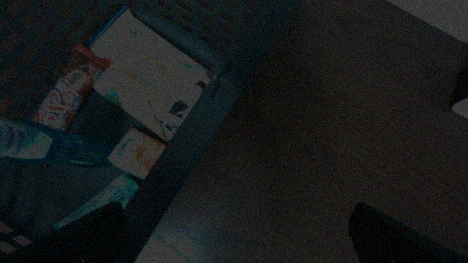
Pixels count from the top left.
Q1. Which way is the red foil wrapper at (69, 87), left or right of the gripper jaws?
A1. left

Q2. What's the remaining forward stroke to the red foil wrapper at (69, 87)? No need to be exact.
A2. 26 centimeters

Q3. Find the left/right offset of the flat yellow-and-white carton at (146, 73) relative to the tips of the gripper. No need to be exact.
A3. 13 centimeters left

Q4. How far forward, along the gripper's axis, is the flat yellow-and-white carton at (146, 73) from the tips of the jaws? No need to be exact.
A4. 27 centimeters

